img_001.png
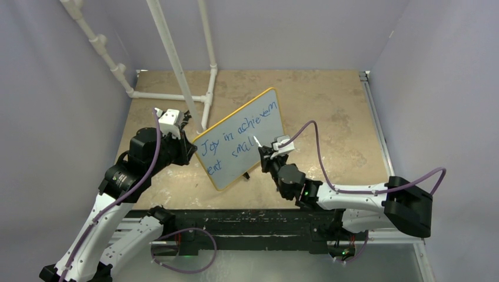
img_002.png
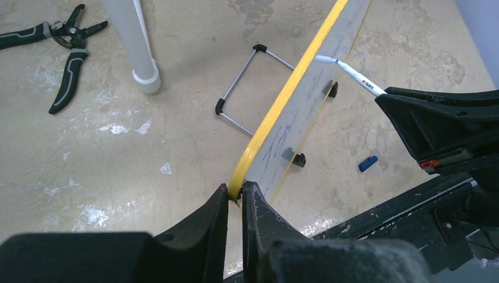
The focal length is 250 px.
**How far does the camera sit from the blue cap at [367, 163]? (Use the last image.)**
Estimated at 18.0 inches.

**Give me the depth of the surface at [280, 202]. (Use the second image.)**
Roughly 16.1 inches.

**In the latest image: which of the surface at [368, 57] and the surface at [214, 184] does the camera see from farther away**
That's the surface at [368, 57].

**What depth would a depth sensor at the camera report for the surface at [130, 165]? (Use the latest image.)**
Estimated at 14.3 inches.

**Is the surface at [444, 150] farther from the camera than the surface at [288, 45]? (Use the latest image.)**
nope

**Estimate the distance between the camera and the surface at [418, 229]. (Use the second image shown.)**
The camera is 18.2 inches from the surface at [418, 229].

